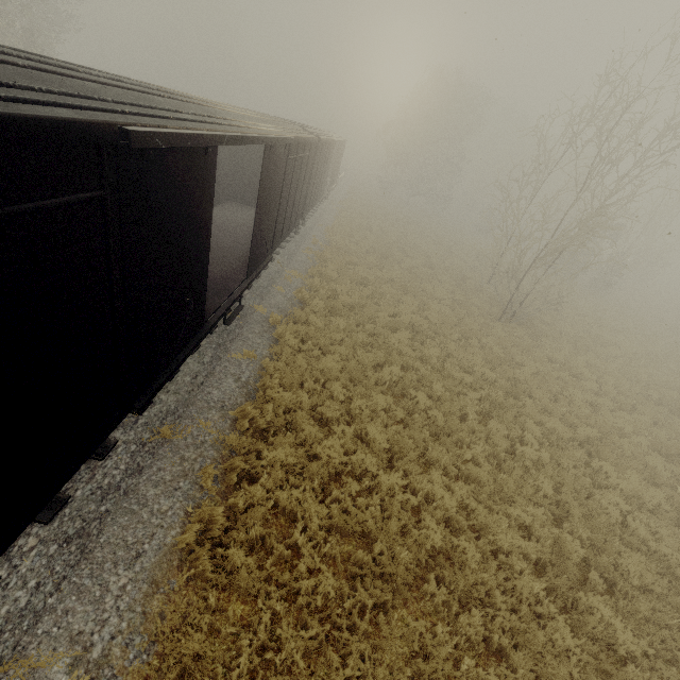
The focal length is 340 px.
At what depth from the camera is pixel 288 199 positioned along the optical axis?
11.9 meters

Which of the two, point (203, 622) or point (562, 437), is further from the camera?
point (562, 437)

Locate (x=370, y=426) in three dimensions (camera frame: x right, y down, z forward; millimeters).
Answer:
(729, 2085, 8188)

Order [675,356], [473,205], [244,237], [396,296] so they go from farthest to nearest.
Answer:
[473,205], [675,356], [396,296], [244,237]

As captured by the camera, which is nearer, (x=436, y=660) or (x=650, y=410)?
(x=436, y=660)

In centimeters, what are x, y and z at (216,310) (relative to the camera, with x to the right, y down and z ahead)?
(-278, -66, 764)

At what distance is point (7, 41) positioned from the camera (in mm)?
21750

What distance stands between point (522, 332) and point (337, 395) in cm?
1125

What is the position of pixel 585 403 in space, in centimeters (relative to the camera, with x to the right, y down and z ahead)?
(866, 223, 1198)

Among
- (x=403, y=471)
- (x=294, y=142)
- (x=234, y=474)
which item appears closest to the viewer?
(x=234, y=474)

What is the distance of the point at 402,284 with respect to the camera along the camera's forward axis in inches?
695

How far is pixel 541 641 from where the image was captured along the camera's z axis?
494 centimetres

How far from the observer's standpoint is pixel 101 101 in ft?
11.1

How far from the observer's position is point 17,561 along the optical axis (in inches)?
161

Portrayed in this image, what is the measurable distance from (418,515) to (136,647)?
490 cm

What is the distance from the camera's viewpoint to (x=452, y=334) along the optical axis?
1434 cm

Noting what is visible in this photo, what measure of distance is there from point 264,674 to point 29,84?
21.6ft

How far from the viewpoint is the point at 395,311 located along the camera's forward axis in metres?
14.3

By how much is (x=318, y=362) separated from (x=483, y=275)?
692 inches

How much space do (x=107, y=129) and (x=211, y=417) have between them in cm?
521

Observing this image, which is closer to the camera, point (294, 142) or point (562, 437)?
point (562, 437)

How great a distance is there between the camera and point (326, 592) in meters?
4.90
